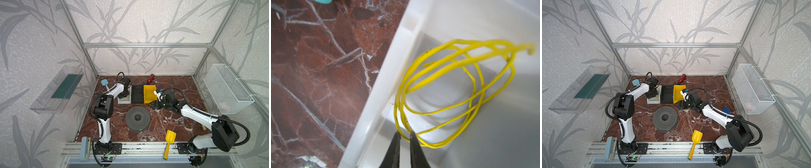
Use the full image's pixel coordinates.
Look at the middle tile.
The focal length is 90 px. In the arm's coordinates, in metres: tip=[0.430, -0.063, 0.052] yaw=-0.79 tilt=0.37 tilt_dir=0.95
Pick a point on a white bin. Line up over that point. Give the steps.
White bin: at (387, 87)
Where the gripper would land: (405, 118)
Gap right in the picture: about -0.007 m
Gap up in the picture: about 0.053 m
Picture right, in the arm's axes = (cos(yaw), sin(yaw)) = (cos(-0.79), sin(-0.79)) = (0.704, -0.710)
Picture up, in the arm's axes = (-sin(yaw), cos(yaw)) = (0.710, 0.704)
Move = gap right * picture right + gap up * picture up = -0.007 * (0.704, -0.710) + 0.053 * (0.710, 0.704) = (0.033, 0.042) m
New position = tip + move = (0.430, -0.063) + (0.033, 0.042) = (0.463, -0.021) m
Length of the move = sqrt(0.033^2 + 0.042^2) = 0.053 m
Lined up to begin with (within 0.02 m)? 0.053 >= 0.02, so no
